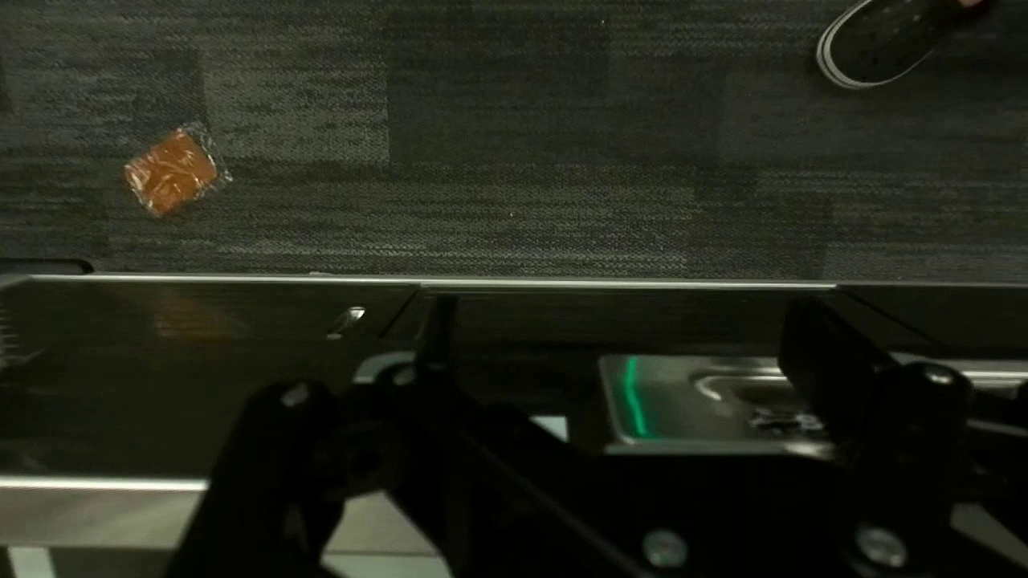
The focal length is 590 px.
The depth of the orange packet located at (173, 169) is thirty-nine inches.
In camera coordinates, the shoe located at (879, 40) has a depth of thirty-three inches.
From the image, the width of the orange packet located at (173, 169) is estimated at four inches.
